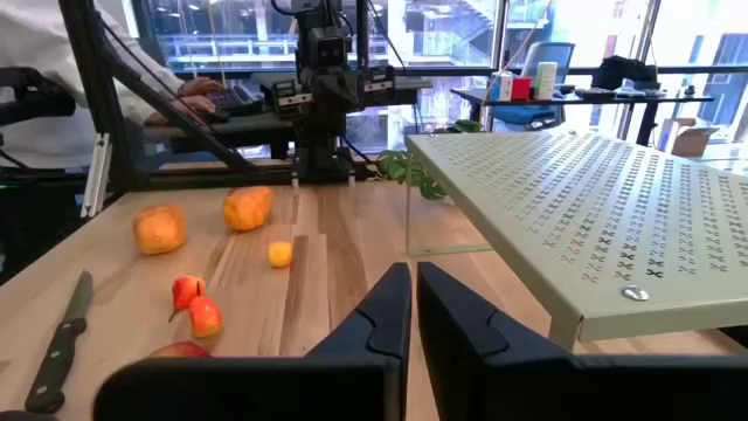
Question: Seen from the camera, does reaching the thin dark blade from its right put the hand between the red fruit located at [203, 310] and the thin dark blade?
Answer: Yes

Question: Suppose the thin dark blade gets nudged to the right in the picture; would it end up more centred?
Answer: Yes

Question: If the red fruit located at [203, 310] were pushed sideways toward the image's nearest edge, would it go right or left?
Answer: Left

